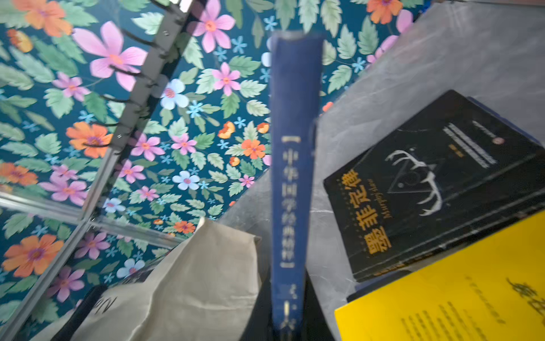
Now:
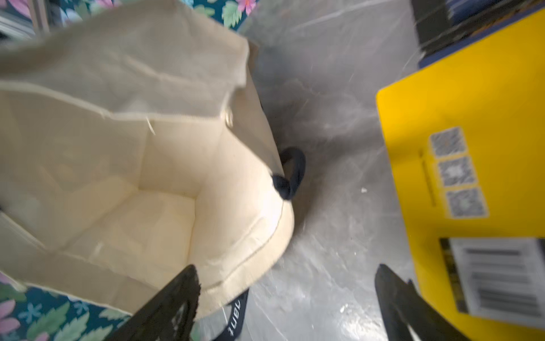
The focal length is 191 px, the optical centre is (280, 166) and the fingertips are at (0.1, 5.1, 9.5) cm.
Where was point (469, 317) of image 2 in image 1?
out of view
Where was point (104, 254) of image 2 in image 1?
out of view
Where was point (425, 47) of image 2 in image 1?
[354, 275]
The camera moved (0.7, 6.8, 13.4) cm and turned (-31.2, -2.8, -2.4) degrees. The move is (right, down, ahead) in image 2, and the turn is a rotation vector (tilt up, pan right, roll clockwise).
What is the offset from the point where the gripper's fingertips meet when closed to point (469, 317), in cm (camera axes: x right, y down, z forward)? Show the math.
Match in image 1: out of view, so can't triangulate
Estimated depth ≈ 9.1 cm
Right of the camera ≈ 9.0 cm
Down from the camera ≈ 6.8 cm
Offset = (right, down, depth) - fingertips = (9.0, 6.8, 9.1) - (0.1, 5.1, 9.5) = (8.9, 1.7, -0.4) cm
Between the fingers? no
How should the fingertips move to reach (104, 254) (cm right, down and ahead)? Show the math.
Match in image 1: out of view, so can't triangulate
Estimated depth ≈ 22.3 cm
Right of the camera ≈ -20.7 cm
Down from the camera ≈ 9.6 cm
Offset = (right, down, depth) - fingertips = (-20.7, 9.6, 22.3) - (0.1, 5.1, 9.5) = (-20.8, 4.5, 12.8) cm
Between the fingers? no
